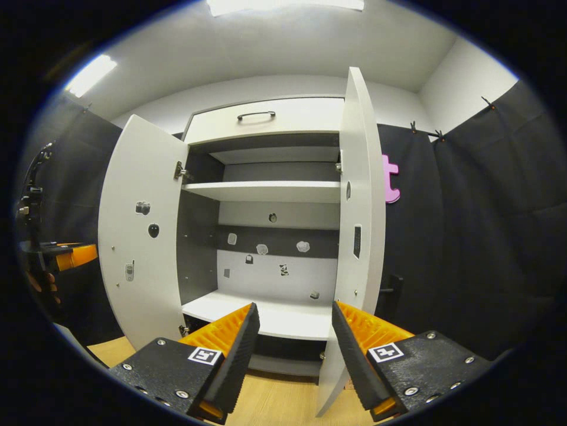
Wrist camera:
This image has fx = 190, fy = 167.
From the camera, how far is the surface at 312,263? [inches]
26.2
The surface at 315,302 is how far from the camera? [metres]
0.652
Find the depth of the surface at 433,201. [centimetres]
76.9
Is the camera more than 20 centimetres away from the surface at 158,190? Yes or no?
Yes.
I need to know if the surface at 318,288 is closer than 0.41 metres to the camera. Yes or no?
No.
